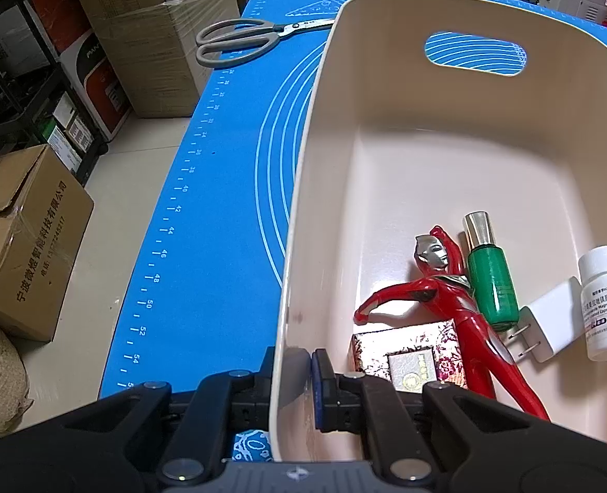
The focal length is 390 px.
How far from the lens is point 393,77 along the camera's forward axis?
26.4cm

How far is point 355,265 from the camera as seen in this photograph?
9.38 inches

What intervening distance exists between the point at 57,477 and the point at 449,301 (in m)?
0.186

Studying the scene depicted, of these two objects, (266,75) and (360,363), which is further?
(266,75)

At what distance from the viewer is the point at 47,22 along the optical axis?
642 mm

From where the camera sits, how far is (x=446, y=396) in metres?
0.081

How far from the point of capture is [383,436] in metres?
0.068

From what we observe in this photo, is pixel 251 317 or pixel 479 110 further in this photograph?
pixel 479 110

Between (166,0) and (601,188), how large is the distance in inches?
33.73

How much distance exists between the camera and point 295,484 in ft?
0.177

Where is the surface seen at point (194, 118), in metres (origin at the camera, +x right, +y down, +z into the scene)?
(-0.099, -0.117, 0.329)

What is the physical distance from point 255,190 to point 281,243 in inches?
1.95

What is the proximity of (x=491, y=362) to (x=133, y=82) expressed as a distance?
1054 mm

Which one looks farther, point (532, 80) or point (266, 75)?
point (266, 75)

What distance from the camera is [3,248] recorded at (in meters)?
0.573

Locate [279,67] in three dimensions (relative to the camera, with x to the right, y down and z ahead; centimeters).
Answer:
(-2.3, -17.9, 35.7)

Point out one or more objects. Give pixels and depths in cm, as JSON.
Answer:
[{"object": "white charger plug", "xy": [552, 317], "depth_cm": 18.8}, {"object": "beige bin", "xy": [480, 133], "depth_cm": 28.4}, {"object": "green bottle", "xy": [489, 278], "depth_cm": 20.0}, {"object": "patterned box", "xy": [407, 355], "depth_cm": 17.4}]

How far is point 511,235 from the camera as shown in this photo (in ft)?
0.794
